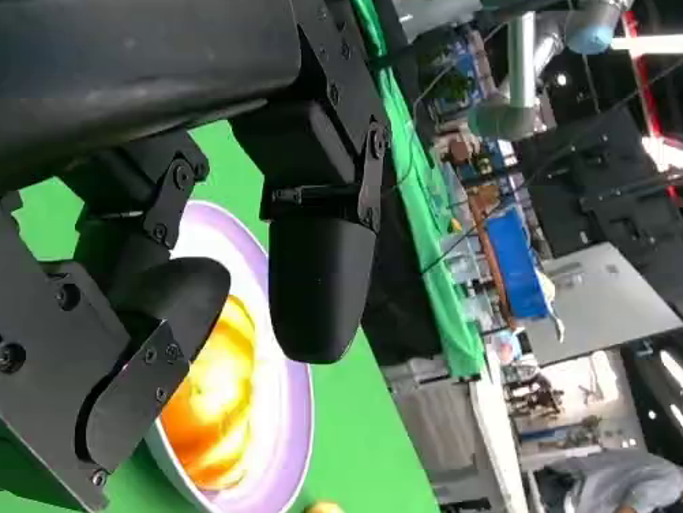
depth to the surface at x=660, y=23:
4.4 meters
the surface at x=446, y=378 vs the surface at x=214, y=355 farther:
the surface at x=446, y=378
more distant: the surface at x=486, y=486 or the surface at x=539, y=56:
the surface at x=539, y=56
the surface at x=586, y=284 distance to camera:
1.5 meters
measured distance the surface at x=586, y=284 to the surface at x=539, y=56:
0.7 meters
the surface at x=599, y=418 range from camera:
4.7 meters
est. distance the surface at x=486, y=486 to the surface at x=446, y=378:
0.3 meters
